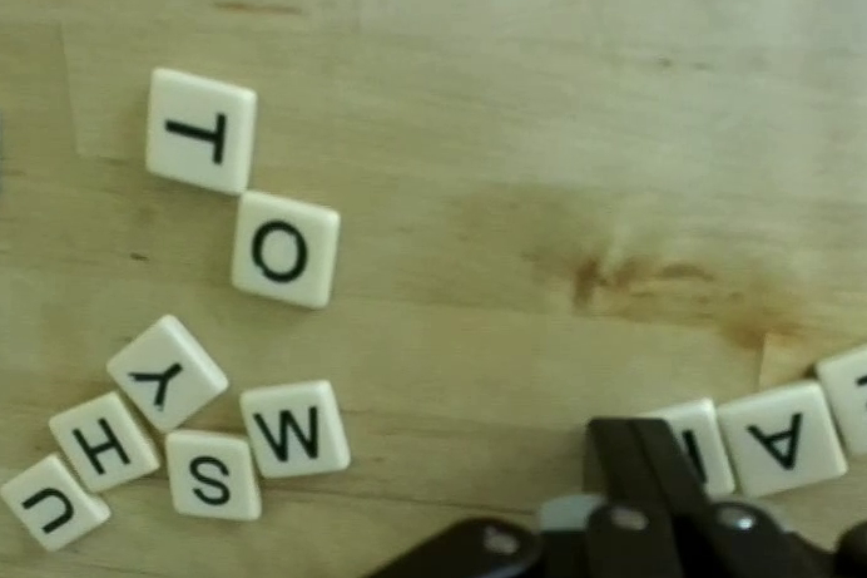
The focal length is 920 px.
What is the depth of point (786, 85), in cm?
14.8
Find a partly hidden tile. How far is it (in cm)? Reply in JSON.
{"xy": [709, 445], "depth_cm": 17.0}
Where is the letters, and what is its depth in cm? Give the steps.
Position in the image: (213, 477)
Edge pixels: (168, 475), (256, 475)
Size in pixels = 256 - 168 = 88 px
Physical size ≈ 1.9 cm
Depth = focal length · physical size / size in pixels = 920 · 1.9 / 88 = 19.9 cm
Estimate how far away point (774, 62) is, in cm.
14.7
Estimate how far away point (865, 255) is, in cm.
15.5
